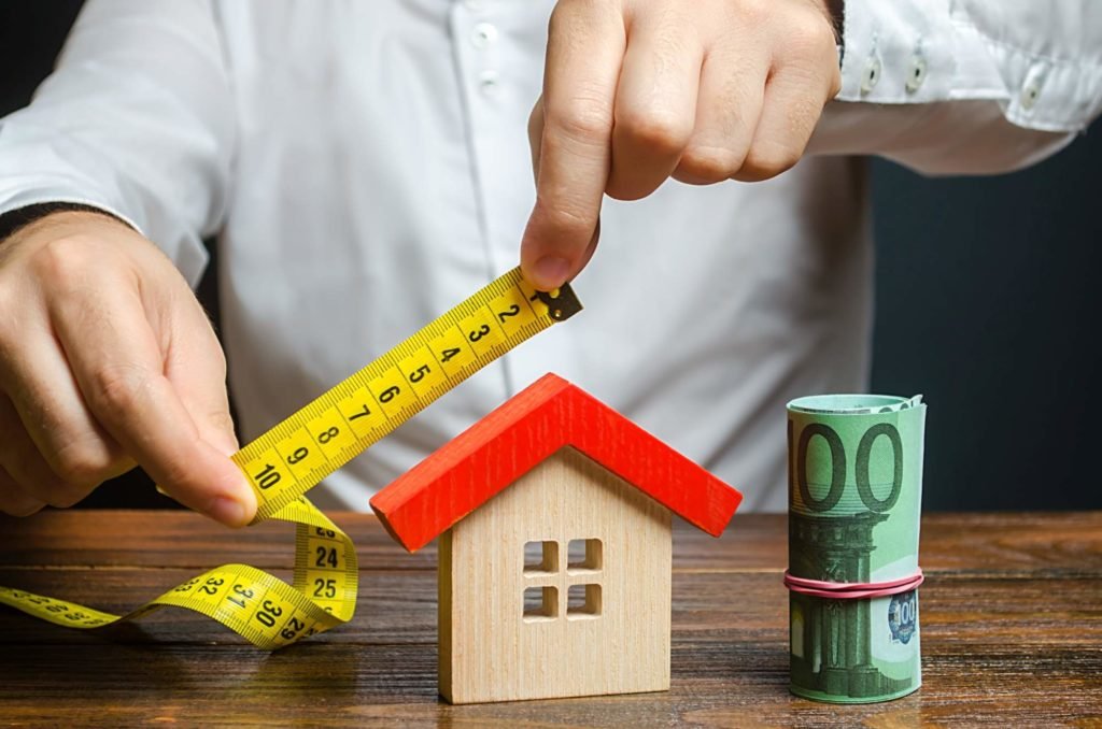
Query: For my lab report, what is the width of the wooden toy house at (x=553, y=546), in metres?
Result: 0.095 m or so.
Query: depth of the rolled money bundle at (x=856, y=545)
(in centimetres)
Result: 50.3 cm.
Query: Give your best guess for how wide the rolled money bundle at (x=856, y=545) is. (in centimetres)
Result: Close to 3.4 cm.
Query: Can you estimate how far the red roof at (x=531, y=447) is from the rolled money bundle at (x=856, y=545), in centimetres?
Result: approx 9.1 cm
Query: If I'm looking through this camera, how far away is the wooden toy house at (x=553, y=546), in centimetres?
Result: I'd say 51.8 cm.
